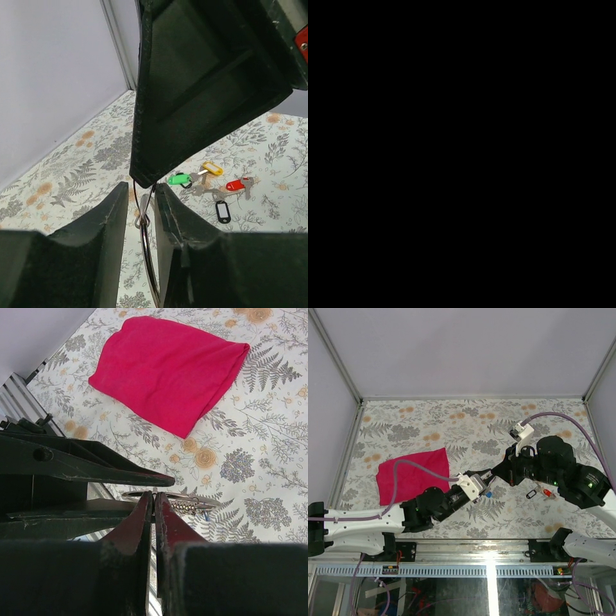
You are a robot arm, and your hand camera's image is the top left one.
Depth to the black tag at (222, 210), please. No need to be exact. ~0.46 meters
Check whether the distance from the camera to the point at (133, 230) is below 1 meter. (Y/N) Y
Say whether the point at (193, 162) sits closer to the lens than the point at (248, 206) does. (Y/N) N
Tell me which of the point at (246, 15) and the point at (185, 133) is more distant from the lens. The point at (185, 133)
How much distance separates the camera from the point at (196, 192)? No need to be exact. ~0.51 meters
How far is the point at (121, 52) located from the black tag at (222, 210)? No need to be exact. ~0.66 meters
What's the distance to the point at (121, 52) from the camera position? No need to be exact. ~0.87 meters
